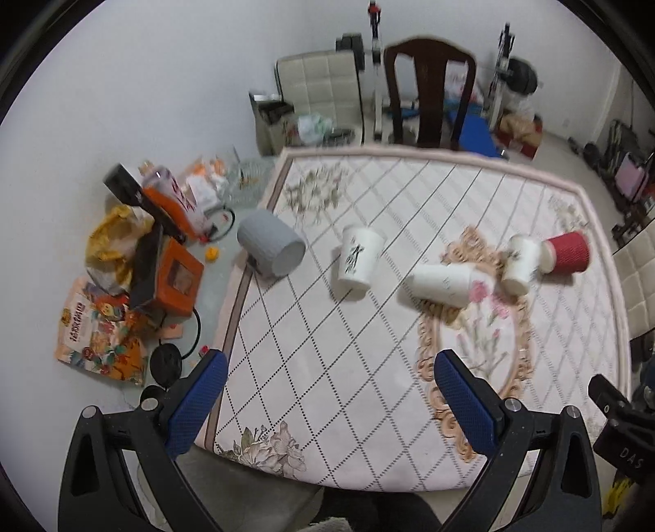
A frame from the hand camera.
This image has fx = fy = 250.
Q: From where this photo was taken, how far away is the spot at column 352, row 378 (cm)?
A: 35.1 centimeters
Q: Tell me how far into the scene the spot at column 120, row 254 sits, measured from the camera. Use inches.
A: 14.1 inches
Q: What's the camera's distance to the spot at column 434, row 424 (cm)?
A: 29.9 centimeters
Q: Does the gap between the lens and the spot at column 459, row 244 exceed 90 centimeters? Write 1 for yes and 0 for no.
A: 0
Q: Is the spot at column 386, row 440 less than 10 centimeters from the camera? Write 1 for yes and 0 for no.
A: 0
